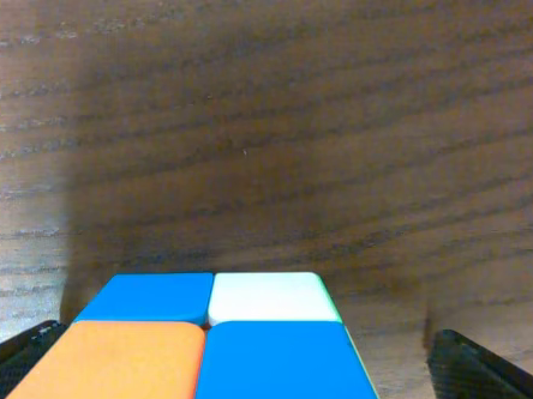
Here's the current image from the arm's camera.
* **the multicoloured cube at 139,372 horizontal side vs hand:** left
